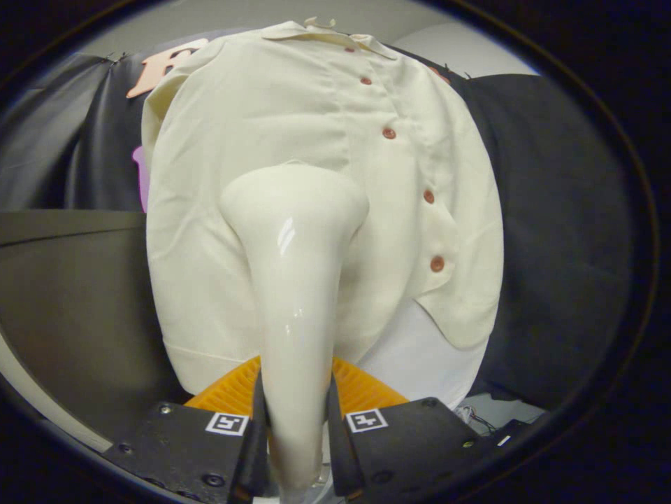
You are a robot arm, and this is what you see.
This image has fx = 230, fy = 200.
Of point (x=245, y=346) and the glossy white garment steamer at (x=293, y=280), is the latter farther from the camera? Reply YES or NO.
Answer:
NO
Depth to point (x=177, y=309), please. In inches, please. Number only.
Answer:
5.6
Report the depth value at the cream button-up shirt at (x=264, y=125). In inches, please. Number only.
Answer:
6.3
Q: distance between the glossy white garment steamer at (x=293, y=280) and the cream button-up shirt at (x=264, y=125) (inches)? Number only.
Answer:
6.1
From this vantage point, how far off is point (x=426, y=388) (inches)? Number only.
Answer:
8.5
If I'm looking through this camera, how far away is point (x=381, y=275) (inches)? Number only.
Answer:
7.5
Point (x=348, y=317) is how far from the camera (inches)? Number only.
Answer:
7.2
